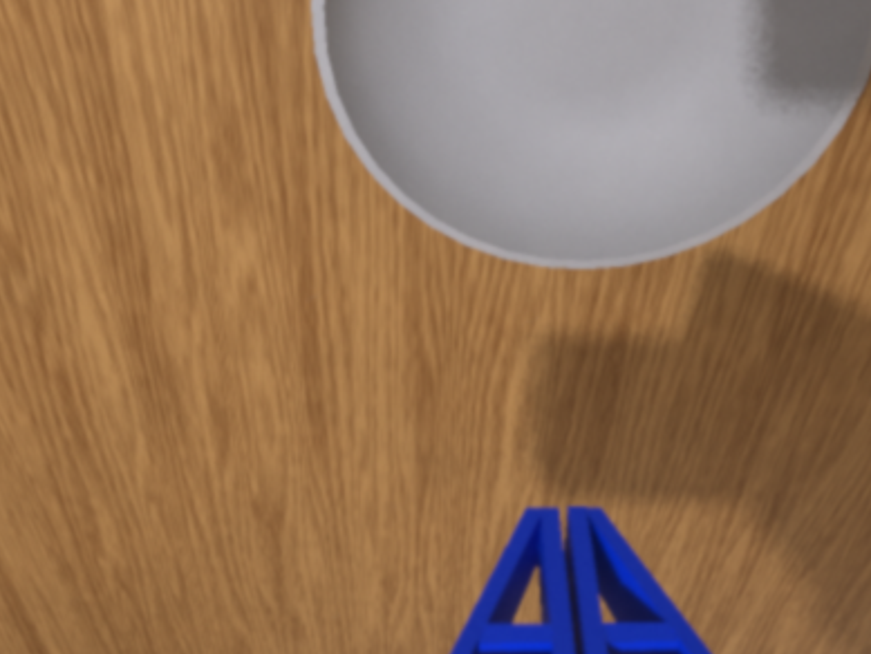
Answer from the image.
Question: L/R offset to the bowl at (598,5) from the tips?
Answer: About 2.4 cm to the right.

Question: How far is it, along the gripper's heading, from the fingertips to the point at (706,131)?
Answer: Around 16.2 cm to go.

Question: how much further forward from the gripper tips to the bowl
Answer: Approx. 17.1 cm.

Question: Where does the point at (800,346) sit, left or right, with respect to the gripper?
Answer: I'm going with right.

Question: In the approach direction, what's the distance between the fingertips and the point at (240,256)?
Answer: 18.2 cm ahead.

